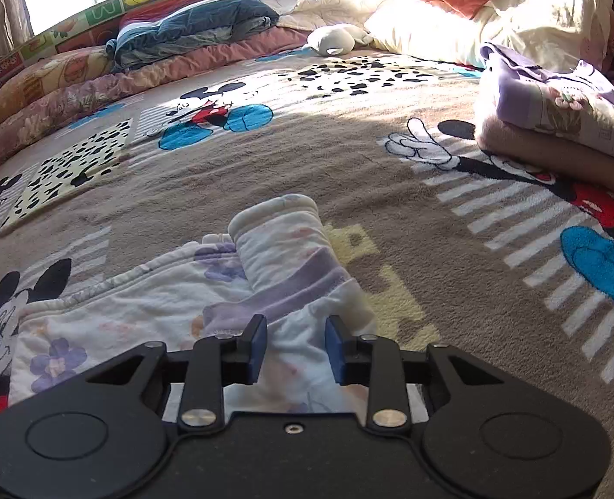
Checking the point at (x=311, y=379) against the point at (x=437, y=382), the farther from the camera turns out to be the point at (x=311, y=379).
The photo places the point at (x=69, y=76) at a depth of 0.760 meters.
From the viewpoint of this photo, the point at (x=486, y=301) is 0.189 meters away.
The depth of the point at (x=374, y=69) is 0.598 meters.
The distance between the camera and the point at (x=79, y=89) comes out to 0.764 meters.
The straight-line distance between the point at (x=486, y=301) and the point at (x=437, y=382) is 0.143 meters.
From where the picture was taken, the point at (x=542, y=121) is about 0.250 meters away.
